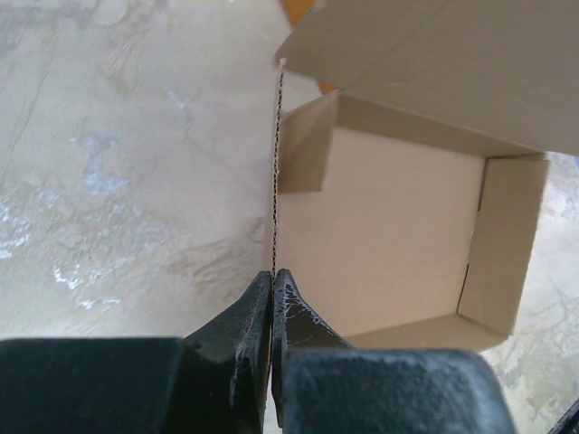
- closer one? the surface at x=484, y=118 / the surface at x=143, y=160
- the surface at x=484, y=118
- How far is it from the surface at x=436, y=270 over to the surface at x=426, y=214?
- 66 mm
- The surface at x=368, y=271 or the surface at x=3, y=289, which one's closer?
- the surface at x=3, y=289
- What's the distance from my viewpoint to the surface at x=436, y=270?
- 374 mm
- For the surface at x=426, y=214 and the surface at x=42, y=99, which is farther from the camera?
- the surface at x=426, y=214
